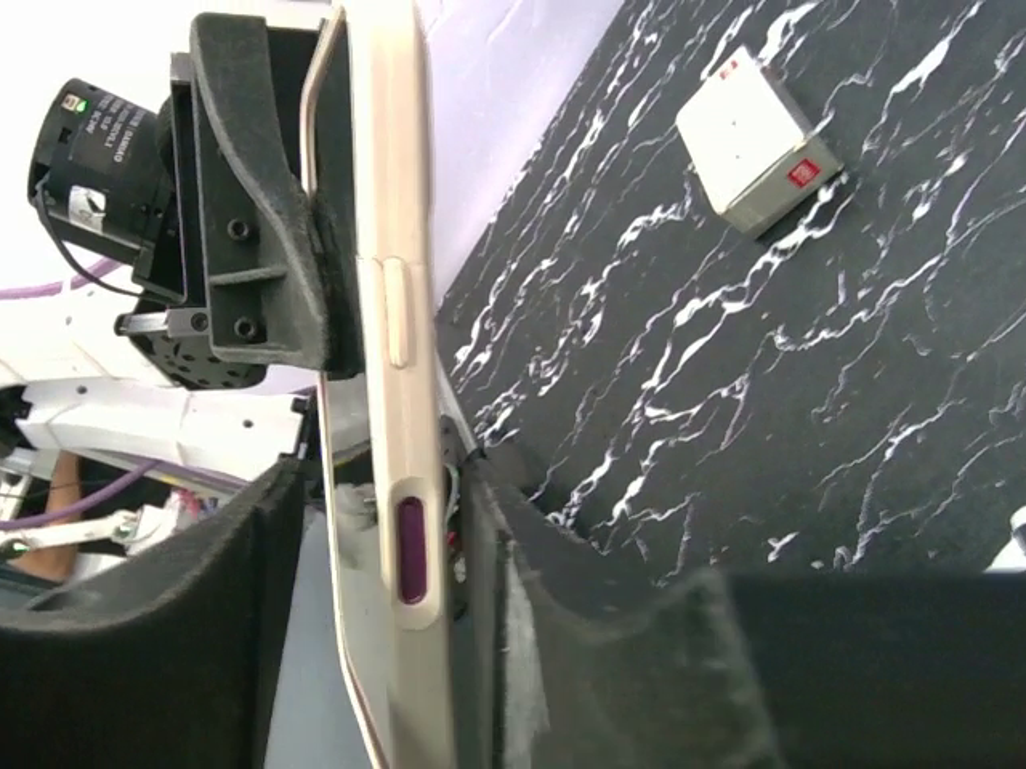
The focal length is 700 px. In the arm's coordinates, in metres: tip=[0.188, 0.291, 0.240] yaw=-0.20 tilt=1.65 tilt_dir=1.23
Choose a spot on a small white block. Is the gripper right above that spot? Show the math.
Small white block: pixel (754, 136)
Going straight down, the gripper lands at: (970, 706)
Error right in the image ≈ 0.077 m (measured in the arm's xy plane; from this camera angle, the point appears left of the landing spot)
Error up in the image ≈ 0.268 m
Image right, in the arm's axes = (cos(yaw), sin(yaw)) = (cos(-0.20), sin(-0.20)) = (0.980, -0.199)
Image up, in the arm's axes = (-sin(yaw), cos(yaw)) = (0.199, 0.980)
Move = error right × image right + error up × image up = 0.077 × (0.980, -0.199) + 0.268 × (0.199, 0.980) = (0.129, 0.247) m
Target = tip + move = (0.188, 0.291) + (0.129, 0.247) = (0.317, 0.538) m
Length of the move = √(0.129² + 0.247²) = 0.279 m
Lined up (within 0.02 m)? 0.279 ≥ 0.02, so no
